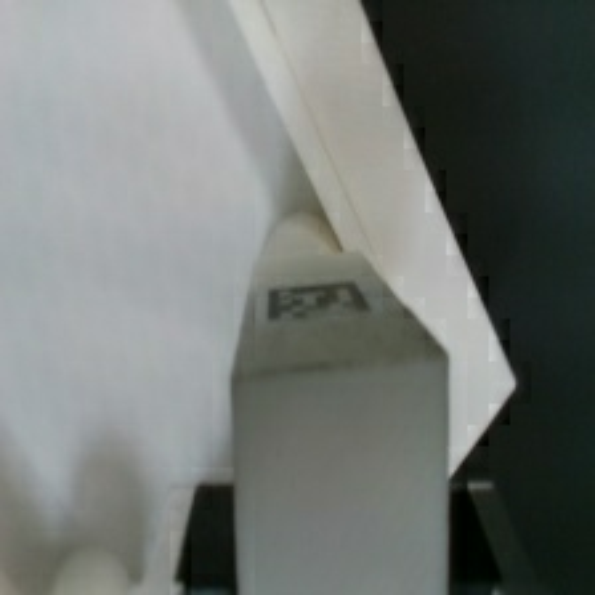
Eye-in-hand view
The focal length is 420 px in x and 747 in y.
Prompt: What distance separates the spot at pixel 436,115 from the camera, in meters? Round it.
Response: 0.15

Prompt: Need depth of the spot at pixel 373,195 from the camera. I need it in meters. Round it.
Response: 0.12

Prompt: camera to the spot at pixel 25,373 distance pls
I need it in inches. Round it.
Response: 6

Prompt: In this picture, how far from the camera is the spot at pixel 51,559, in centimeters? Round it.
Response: 17

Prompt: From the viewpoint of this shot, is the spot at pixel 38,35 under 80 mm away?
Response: no

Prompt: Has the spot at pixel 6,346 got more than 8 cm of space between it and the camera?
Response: yes

